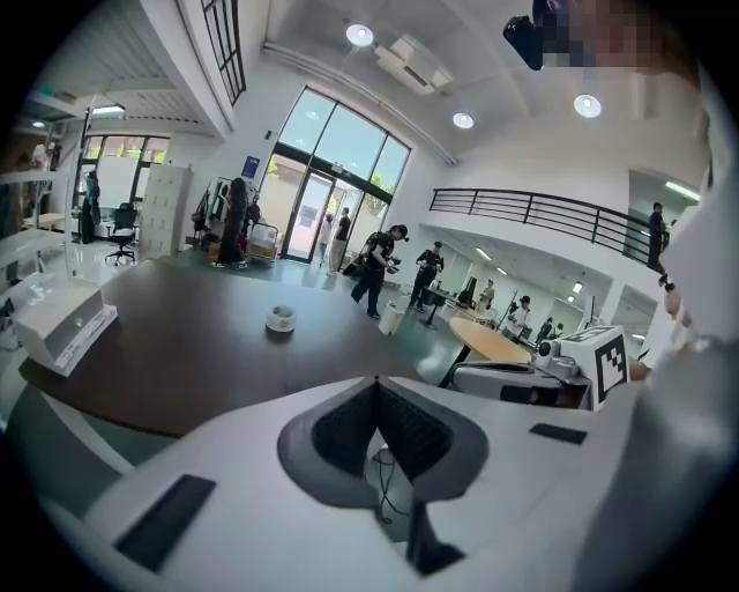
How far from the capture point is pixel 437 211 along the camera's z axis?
18.431ft

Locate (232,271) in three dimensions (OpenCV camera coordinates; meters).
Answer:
(-2.569, -0.403, 2.720)

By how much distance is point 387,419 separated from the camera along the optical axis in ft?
0.305

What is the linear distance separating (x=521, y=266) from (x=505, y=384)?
6296 mm

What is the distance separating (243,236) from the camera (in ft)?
10.716

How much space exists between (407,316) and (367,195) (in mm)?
3931

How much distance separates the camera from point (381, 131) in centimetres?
430.7

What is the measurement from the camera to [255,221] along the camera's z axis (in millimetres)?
3246

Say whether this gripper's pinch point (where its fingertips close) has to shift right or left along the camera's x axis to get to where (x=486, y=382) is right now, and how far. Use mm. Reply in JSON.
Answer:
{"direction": "right", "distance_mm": 94}

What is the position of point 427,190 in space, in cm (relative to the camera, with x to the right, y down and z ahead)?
(204.4, -371.2, 559.6)

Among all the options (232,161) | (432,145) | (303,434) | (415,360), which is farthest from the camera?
(432,145)

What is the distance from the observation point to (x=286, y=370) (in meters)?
0.435

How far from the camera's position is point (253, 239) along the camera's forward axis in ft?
10.266

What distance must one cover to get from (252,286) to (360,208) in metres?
5.125

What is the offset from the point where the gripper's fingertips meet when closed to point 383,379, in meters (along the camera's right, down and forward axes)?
(0.000, 0.001, -0.008)

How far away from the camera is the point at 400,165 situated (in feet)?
16.768

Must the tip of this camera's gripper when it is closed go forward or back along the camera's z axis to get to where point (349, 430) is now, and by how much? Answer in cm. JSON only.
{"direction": "back", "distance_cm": 3.2}

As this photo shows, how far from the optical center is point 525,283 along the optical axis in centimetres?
474.9

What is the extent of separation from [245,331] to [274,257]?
3581mm

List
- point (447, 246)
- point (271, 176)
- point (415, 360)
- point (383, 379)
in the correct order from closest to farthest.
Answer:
point (383, 379)
point (415, 360)
point (271, 176)
point (447, 246)

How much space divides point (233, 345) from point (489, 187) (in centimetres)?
620.5

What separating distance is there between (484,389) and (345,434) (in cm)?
12.6

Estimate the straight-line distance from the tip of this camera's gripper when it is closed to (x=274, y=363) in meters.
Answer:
0.458

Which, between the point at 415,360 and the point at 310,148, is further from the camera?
the point at 310,148

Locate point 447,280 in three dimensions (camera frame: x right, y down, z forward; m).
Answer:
(2.999, -0.491, 6.512)

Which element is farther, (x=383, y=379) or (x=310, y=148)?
(x=310, y=148)

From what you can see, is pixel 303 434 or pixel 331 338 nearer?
pixel 303 434
